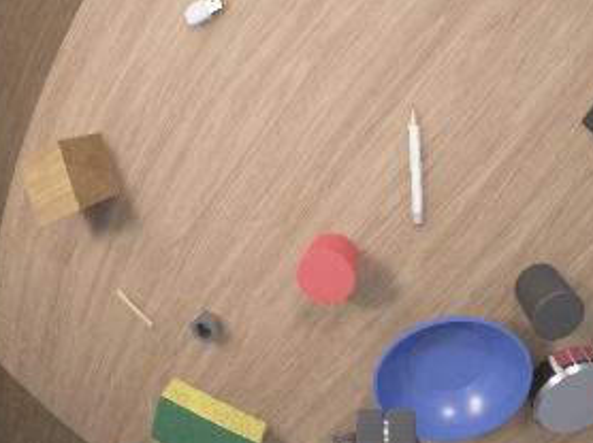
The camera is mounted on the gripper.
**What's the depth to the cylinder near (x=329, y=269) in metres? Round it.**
0.29 meters

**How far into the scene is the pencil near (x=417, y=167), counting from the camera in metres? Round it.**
0.29 meters

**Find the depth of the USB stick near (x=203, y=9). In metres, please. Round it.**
0.29 meters

